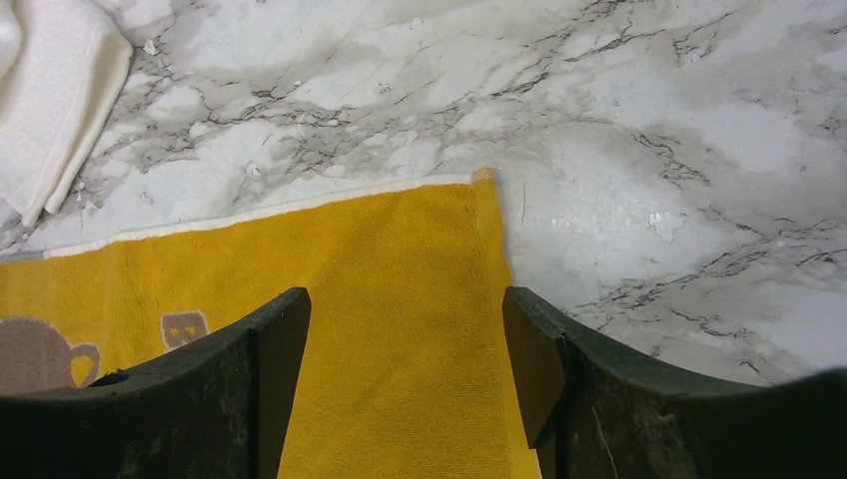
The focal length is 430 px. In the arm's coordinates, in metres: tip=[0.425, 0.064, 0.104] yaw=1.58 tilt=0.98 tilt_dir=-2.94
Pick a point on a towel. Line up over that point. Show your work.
Towel: at (66, 75)
Where the gripper would land: (458, 287)
Error right in the picture ≈ -0.273 m
Error up in the picture ≈ 0.149 m
Picture right, in the arm's axes = (cos(yaw), sin(yaw)) = (cos(1.58), sin(1.58)) = (-0.009, 1.000)
Picture up, in the arm's axes = (-sin(yaw), cos(yaw)) = (-1.000, -0.009)
Move = error right * picture right + error up * picture up = -0.273 * (-0.009, 1.000) + 0.149 * (-1.000, -0.009) = (-0.147, -0.274) m
Target = tip + move = (0.425, 0.064) + (-0.147, -0.274) = (0.278, -0.210) m
Length of the move = sqrt((-0.147)^2 + (-0.274)^2) = 0.311 m
Lined up already (within 0.02 m)? 0.311 >= 0.02, so no
